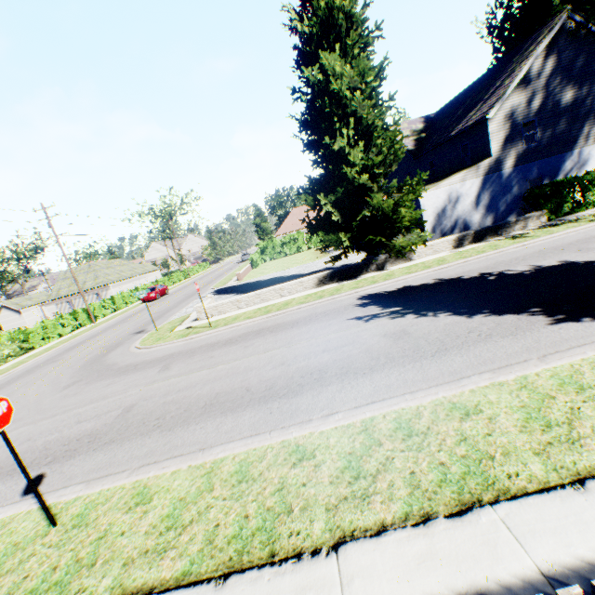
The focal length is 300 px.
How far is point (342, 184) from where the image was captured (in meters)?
14.7

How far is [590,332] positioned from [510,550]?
525 centimetres

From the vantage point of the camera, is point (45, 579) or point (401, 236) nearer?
point (45, 579)

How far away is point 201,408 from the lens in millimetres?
7312

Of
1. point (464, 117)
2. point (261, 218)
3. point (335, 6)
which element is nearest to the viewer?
point (335, 6)

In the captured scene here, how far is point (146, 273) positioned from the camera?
6275cm

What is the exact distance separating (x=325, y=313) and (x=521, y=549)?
30.8ft

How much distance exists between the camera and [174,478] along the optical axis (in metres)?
5.04

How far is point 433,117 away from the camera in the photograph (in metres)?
31.3

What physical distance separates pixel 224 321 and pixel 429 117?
1257 inches

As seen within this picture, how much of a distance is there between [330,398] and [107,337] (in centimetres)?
2011

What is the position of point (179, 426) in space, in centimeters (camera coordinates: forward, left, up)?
(680, 269, -295)

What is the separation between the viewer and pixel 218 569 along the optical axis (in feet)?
11.1

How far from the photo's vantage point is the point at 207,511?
419 centimetres

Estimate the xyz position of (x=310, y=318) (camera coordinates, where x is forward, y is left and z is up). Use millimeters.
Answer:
(11938, -541, -839)

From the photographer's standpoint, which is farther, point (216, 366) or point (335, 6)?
point (335, 6)

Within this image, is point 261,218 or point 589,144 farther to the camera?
point 261,218

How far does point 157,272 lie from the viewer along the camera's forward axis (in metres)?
68.8

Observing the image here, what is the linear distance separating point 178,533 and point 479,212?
74.5 ft

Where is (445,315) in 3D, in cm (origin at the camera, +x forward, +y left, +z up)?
(861, -429, -52)

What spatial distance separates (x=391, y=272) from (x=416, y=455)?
1208 centimetres

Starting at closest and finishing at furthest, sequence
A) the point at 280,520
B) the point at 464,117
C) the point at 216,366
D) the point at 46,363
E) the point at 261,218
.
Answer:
the point at 280,520 → the point at 216,366 → the point at 46,363 → the point at 464,117 → the point at 261,218

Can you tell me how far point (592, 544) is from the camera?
8.86ft
